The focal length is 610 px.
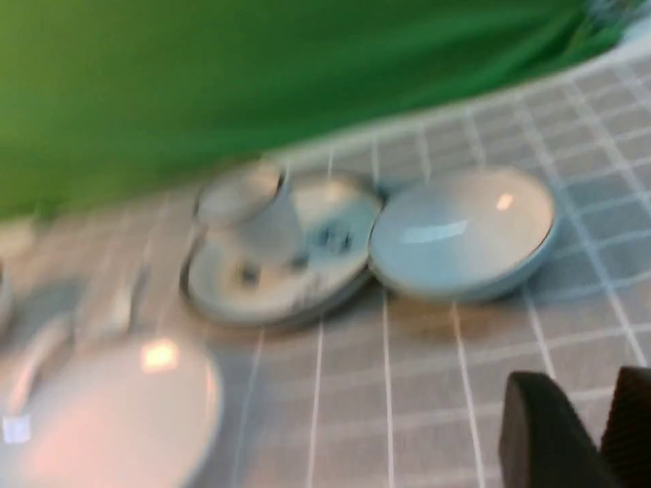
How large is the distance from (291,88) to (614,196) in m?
0.359

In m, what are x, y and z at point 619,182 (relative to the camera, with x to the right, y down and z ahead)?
(0.203, -0.042, 0.418)

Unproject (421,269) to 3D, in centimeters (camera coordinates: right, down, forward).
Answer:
(6.3, 1.7, 40.0)

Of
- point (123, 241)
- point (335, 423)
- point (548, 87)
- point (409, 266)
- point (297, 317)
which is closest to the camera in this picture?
point (335, 423)

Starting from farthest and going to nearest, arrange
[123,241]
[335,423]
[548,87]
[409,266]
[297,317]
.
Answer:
[123,241], [548,87], [297,317], [409,266], [335,423]

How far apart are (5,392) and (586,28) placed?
59.4 centimetres

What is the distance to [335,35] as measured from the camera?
24.06 inches

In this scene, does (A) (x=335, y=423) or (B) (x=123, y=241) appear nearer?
(A) (x=335, y=423)

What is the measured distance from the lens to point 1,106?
70.4cm

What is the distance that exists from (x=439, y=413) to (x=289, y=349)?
121 mm

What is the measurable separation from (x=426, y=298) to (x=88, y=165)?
0.501m

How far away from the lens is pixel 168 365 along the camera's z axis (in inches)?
17.29

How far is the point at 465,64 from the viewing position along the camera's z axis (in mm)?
613

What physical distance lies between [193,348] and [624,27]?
0.481m

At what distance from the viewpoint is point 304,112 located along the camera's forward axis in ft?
2.185

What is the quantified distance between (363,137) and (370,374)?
0.295 meters

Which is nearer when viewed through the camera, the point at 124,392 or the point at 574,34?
the point at 124,392

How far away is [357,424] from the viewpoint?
352mm

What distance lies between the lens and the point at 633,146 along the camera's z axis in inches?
17.32

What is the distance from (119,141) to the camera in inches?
28.25

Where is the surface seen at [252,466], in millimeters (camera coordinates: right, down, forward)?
(-42, 129, 357)

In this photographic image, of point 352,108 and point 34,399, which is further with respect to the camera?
point 352,108

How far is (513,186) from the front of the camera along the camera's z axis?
0.419m
